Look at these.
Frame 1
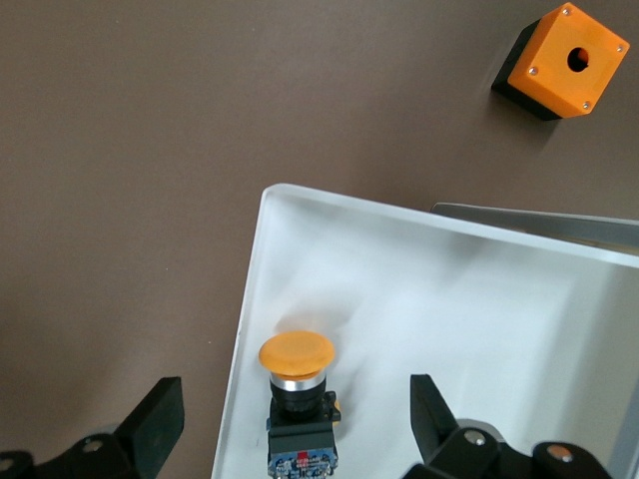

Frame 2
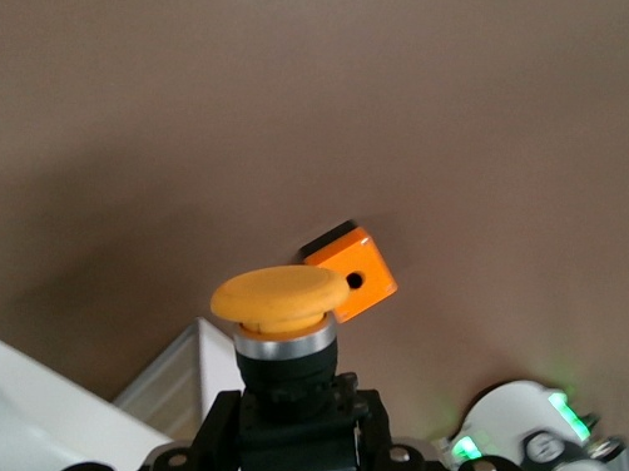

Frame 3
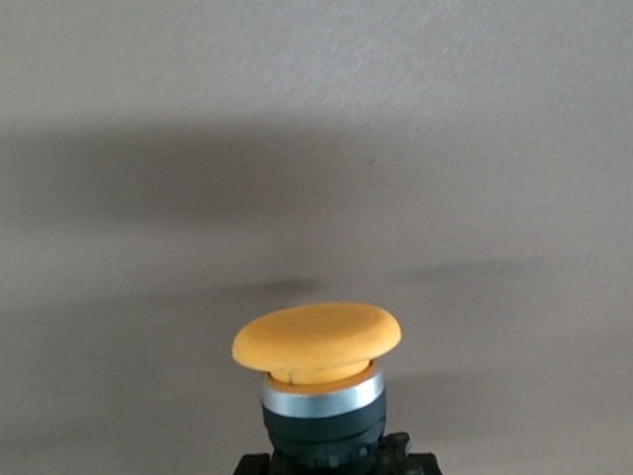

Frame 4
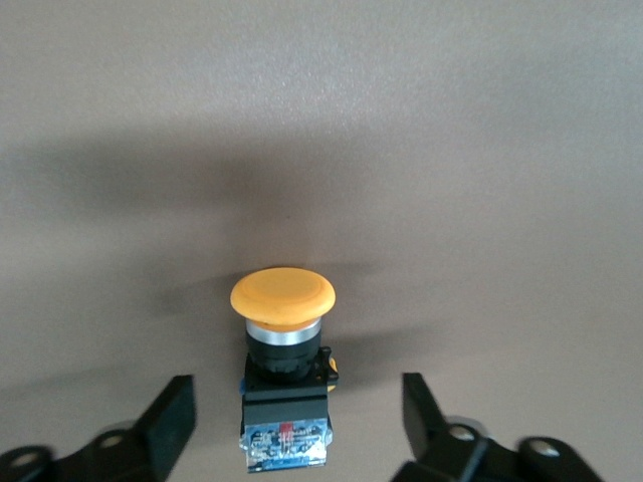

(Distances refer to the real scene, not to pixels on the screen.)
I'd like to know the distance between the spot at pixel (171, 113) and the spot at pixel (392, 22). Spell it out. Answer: Eighty-eight millimetres
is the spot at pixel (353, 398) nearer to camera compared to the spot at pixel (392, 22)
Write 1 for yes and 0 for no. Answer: 0
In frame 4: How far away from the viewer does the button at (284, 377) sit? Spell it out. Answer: One hundred forty-four millimetres
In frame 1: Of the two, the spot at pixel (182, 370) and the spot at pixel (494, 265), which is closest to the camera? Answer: The spot at pixel (494, 265)
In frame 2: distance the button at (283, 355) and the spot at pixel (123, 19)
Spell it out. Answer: Four hundred thirty-three millimetres
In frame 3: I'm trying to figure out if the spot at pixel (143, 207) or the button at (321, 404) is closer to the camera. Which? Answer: The button at (321, 404)
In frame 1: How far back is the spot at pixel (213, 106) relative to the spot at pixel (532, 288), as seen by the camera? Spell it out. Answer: One hundred seventy-two millimetres
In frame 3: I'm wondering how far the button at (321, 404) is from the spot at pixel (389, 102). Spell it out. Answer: Ninety-nine millimetres
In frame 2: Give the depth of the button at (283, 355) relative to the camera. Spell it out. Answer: One hundred twenty-seven millimetres
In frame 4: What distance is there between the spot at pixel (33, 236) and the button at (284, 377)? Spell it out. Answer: One hundred nine millimetres
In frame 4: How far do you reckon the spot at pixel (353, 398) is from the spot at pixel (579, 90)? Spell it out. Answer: One hundred sixty-seven millimetres
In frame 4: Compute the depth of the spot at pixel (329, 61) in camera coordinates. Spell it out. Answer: One hundred forty-four millimetres
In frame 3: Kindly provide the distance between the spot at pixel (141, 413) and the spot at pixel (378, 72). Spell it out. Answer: One hundred thirty-seven millimetres
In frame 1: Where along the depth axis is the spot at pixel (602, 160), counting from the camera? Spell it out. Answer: Four hundred forty-two millimetres
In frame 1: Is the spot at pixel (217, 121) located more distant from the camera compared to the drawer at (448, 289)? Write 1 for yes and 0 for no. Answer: 1
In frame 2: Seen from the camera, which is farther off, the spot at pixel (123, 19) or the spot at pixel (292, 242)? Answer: The spot at pixel (292, 242)
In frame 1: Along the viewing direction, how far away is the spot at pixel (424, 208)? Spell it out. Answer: Four hundred thirty-two millimetres
